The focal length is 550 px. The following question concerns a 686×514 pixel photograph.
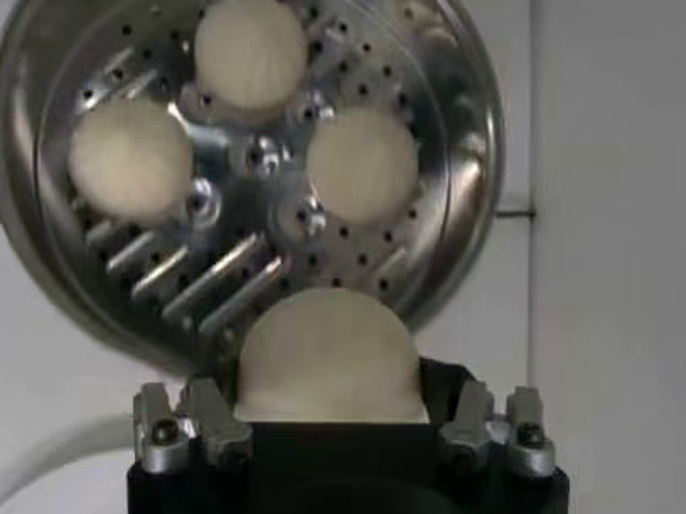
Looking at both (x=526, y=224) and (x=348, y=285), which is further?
(x=526, y=224)

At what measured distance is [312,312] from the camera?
9.02 inches

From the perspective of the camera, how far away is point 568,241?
51.8 centimetres

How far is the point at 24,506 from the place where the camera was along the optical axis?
43.1 centimetres

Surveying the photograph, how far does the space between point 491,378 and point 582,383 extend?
87mm

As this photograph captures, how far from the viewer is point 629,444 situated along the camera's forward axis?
425 millimetres

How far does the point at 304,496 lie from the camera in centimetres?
13.6

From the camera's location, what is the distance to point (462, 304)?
55.0cm

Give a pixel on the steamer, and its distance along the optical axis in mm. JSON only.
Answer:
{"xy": [34, 73], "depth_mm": 317}

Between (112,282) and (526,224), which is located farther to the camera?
(526,224)

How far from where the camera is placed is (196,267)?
36.2 cm

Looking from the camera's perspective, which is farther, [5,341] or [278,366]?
[5,341]

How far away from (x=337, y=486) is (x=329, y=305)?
98mm

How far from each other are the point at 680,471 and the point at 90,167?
42.3cm

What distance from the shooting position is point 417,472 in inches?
5.96

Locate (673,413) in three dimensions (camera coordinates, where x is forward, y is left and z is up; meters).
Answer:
(0.391, -0.222, -0.106)

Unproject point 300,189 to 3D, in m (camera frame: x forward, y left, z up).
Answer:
(0.382, 0.030, 0.047)

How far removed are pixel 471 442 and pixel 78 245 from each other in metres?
0.284
